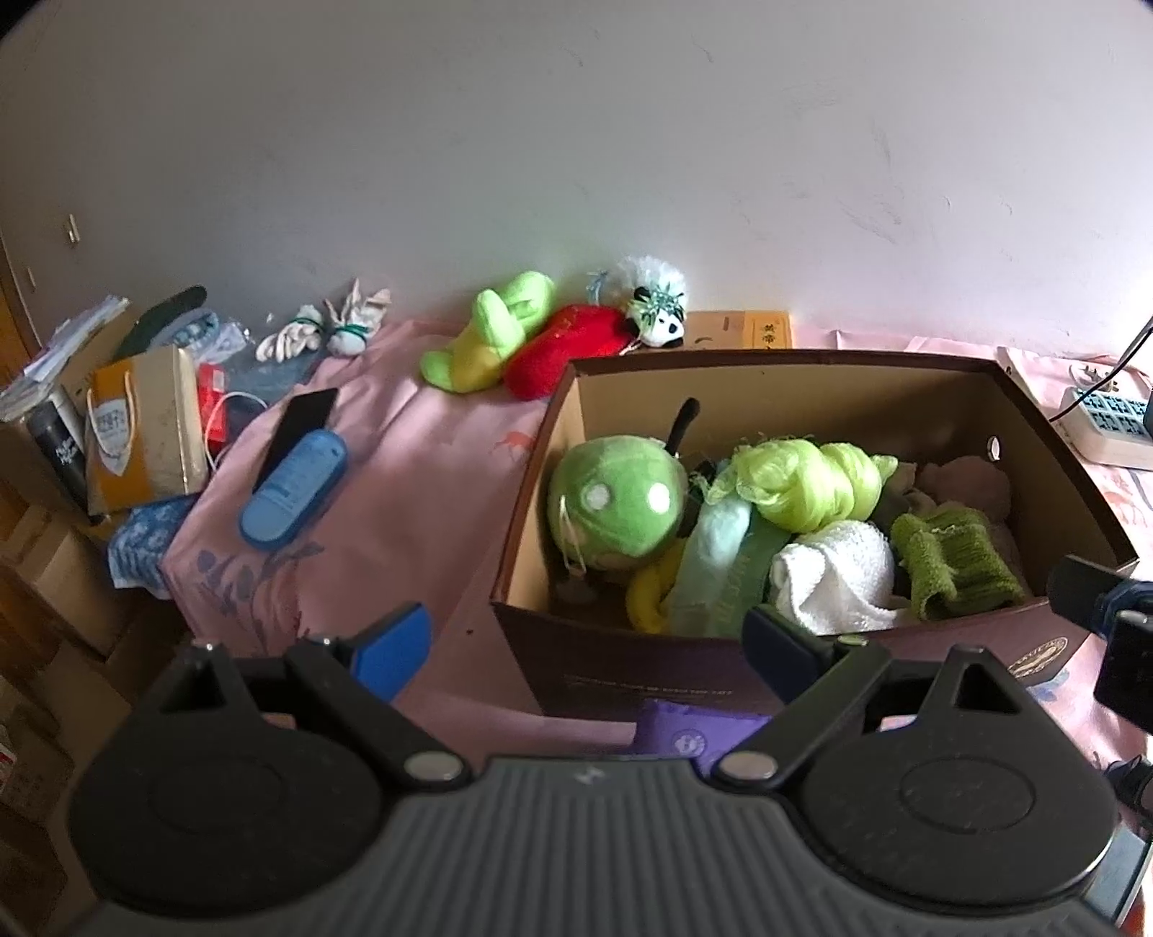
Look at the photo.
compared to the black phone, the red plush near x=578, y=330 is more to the right in this shot.
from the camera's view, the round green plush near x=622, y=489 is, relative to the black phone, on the right.
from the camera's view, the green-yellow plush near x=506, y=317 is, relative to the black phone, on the right.
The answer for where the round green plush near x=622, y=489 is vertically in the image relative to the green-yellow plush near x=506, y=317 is down.
